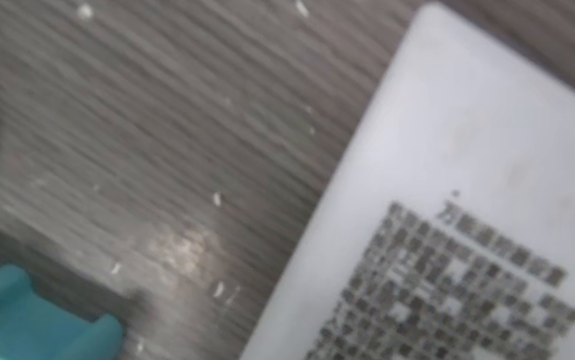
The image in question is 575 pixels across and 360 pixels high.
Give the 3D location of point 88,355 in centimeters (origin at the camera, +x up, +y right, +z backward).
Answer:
(-3.1, -3.7, -8.5)

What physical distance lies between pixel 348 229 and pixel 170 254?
4.1 centimetres

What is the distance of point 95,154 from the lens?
0.291ft

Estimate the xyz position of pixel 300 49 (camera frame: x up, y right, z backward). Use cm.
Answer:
(1.9, 0.3, -7.9)

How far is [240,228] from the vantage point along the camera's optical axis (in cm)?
8.6

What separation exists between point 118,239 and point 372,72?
0.184 ft

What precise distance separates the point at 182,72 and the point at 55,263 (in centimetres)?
4.5

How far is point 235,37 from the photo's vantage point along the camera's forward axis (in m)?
0.080

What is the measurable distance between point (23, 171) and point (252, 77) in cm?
4.7

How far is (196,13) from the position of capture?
0.266 ft

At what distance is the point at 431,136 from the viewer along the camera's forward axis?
61 mm

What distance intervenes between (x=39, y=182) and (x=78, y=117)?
1.5 centimetres

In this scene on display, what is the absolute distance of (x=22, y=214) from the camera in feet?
0.308

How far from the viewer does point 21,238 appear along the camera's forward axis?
0.311ft

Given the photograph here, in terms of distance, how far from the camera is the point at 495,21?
0.237 feet

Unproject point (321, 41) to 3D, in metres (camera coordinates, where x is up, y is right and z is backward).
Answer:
(0.021, 0.006, -0.078)

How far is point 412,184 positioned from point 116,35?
5.6 cm

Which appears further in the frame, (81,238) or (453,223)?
(81,238)

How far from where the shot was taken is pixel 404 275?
0.206 feet
